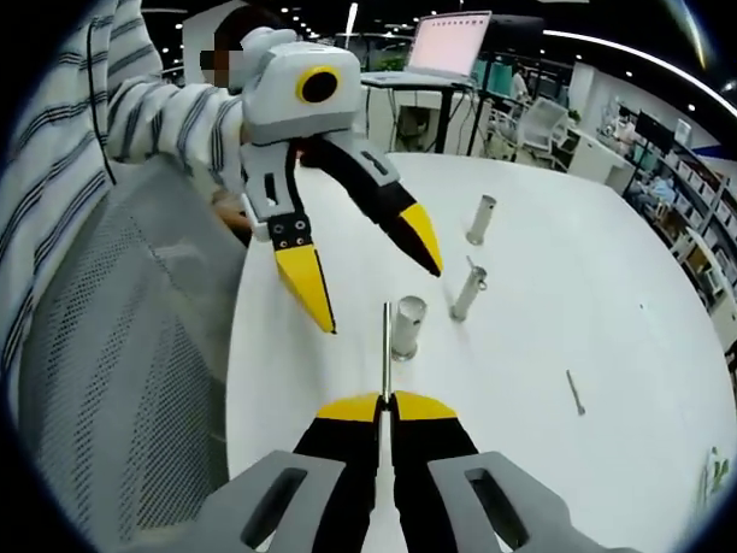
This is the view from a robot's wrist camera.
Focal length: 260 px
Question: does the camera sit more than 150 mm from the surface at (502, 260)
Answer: Yes.

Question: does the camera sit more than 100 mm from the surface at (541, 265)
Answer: Yes.

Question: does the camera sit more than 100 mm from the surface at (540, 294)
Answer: Yes.

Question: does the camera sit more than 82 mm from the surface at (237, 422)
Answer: Yes.

